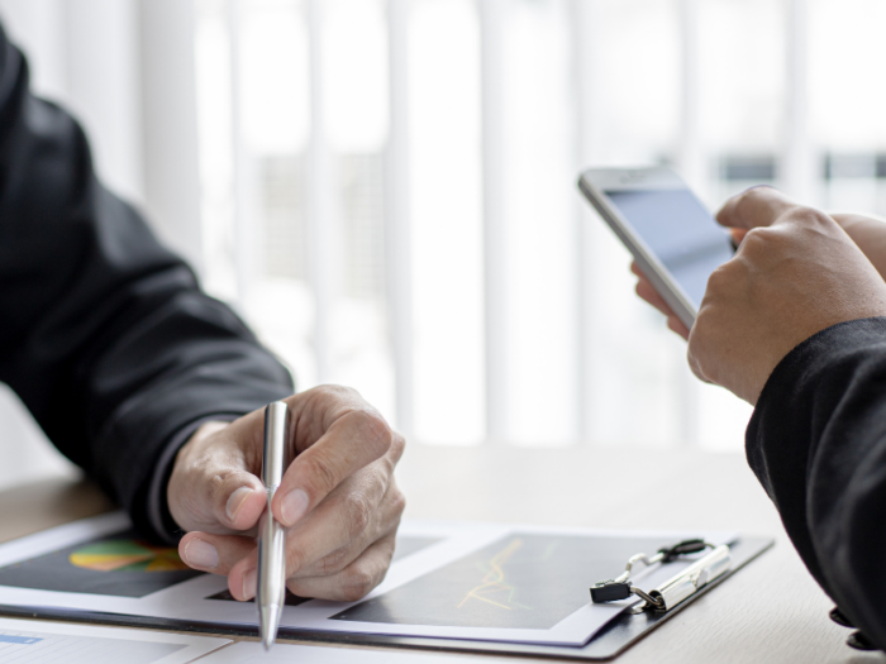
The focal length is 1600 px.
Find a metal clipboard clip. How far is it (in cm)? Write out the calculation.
Position in the image: (675, 582)
Endpoints: (591, 598), (729, 557)
Apparent span = √((729 - 591)² + (598 - 557)²) = 144 px
Actual span ≈ 5.7 cm
Distance from the camera = focal length × actual span / apparent span = 1600 × 5.7 / 144 = 63.3 cm
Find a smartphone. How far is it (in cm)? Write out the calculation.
Position in the image: (661, 230)
Endpoints: (609, 168), (706, 288)
Apparent span = √((706 - 609)² + (288 - 168)²) = 154 px
Actual span ≈ 7.3 cm
Distance from the camera = focal length × actual span / apparent span = 1600 × 7.3 / 154 = 75.8 cm
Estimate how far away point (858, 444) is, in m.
0.537
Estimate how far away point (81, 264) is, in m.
0.999
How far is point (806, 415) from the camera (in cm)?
56.1
